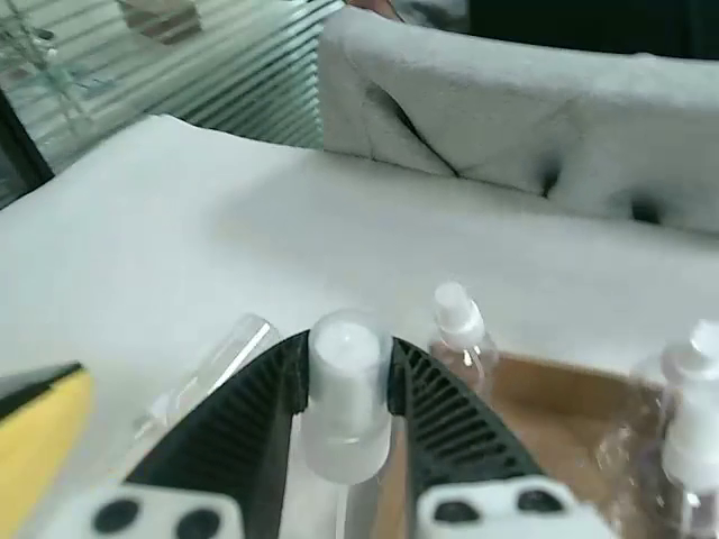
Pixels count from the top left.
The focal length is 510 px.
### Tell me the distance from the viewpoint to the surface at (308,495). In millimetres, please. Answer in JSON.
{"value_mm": 323}

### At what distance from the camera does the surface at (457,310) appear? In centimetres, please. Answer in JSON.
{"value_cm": 23.1}

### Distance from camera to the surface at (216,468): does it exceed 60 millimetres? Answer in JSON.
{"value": true}

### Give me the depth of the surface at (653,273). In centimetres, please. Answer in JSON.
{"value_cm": 37.6}

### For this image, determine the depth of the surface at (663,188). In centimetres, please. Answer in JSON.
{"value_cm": 34.5}

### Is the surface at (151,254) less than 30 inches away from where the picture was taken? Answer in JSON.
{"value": true}

